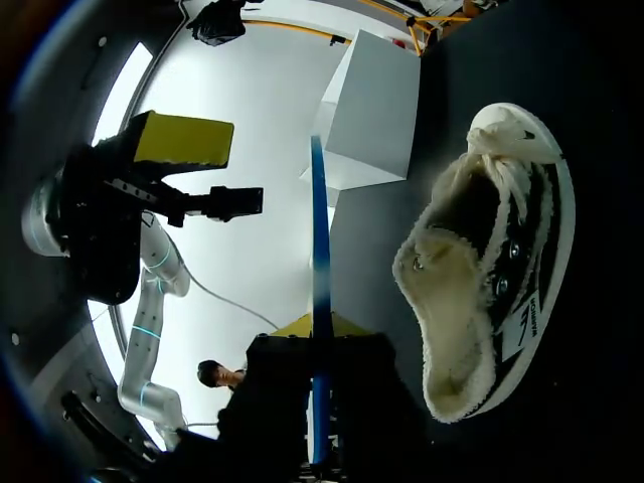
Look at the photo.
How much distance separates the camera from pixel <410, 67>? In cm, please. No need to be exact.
around 28 cm
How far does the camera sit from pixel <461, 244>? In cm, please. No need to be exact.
around 8 cm
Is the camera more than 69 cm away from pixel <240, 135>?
yes
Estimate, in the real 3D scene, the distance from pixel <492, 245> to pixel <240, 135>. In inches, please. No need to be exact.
around 64 in
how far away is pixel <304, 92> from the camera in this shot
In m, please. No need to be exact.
around 1.34 m
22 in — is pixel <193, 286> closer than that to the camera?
no
